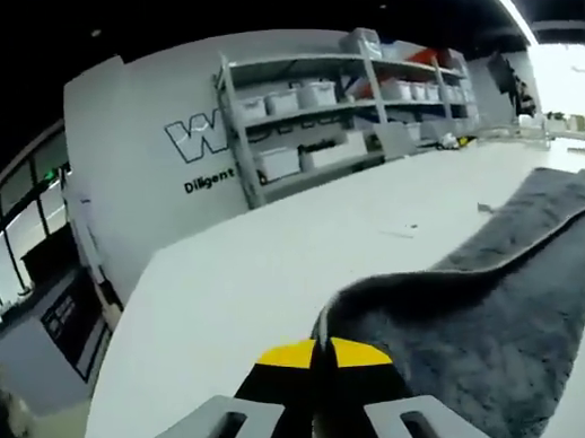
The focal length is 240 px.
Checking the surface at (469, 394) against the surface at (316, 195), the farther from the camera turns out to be the surface at (316, 195).
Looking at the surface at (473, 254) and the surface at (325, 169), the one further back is the surface at (325, 169).
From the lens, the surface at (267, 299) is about 27 cm away.
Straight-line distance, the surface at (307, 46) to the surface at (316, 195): 275 cm.
